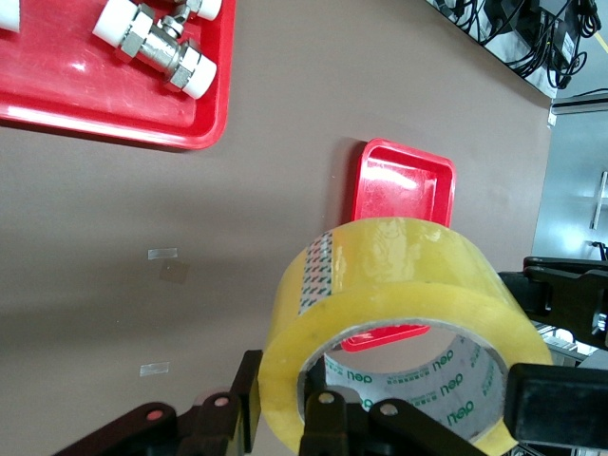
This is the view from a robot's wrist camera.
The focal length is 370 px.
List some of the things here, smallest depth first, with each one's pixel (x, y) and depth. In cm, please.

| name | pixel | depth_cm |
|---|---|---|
| metal pipe valve | [129, 28] | 31.5 |
| small red tray | [55, 73] | 31.8 |
| small red tray | [393, 180] | 63.2 |

